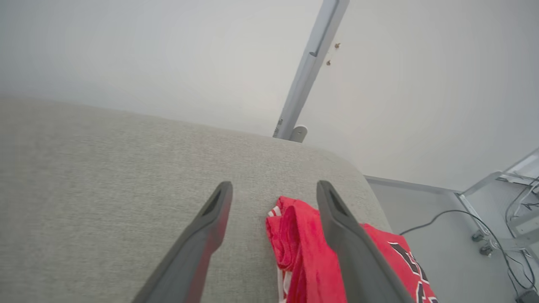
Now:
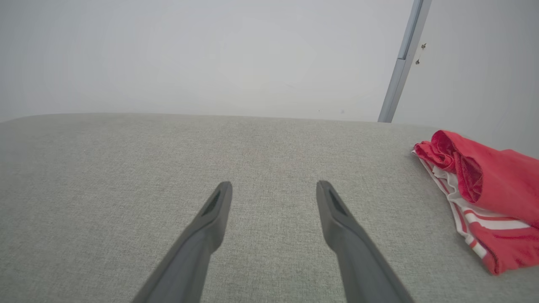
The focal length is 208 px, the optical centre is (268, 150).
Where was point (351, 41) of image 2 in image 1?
[252, 21]
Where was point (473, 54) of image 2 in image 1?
[384, 65]
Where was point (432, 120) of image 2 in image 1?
[335, 124]
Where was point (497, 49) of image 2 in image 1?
[407, 64]
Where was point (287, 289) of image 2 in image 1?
out of view
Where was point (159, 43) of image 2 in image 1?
out of view
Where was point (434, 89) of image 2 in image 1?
[340, 94]
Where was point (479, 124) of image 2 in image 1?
[375, 132]
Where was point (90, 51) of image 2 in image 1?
out of view
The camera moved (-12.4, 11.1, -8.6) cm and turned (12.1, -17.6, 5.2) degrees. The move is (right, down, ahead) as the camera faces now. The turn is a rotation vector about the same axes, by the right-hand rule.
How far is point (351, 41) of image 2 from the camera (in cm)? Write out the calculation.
In image 1: (252, 21)
Lens distortion: small
Without the rotation = (252, 21) rotated by (-12.1, 17.6, -5.2) degrees = (306, 73)
Parallax in x = 306 − 351 = -45 px
Pixels from centre = 306 − 268 = 38 px
Depth = (focal length × move right − pixels from centre × move ahead) ÷ parallax = (208 × (-12.4) − 38 × (-8.6)) ÷ (-45) = (-2579.2 − (-326.8)) ÷ (-45) = -2252.4 ÷ (-45) = 50.1 cm
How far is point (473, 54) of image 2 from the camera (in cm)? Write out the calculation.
In image 1: (384, 65)
Lens distortion: too large to triangulate
Estimated depth ≈ 51.3 cm
